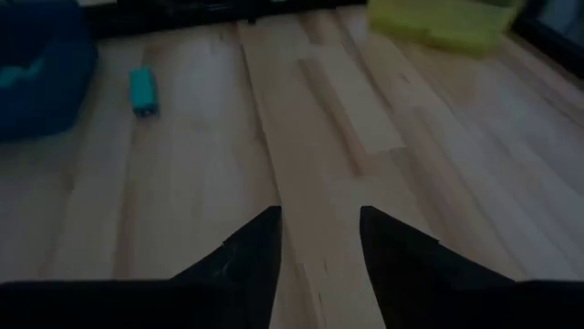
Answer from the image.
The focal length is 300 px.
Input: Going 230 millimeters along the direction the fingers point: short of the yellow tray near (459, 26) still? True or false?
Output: true
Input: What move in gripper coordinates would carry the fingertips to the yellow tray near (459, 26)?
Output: Move 8 inches right, 4 inches up and 13 inches forward.
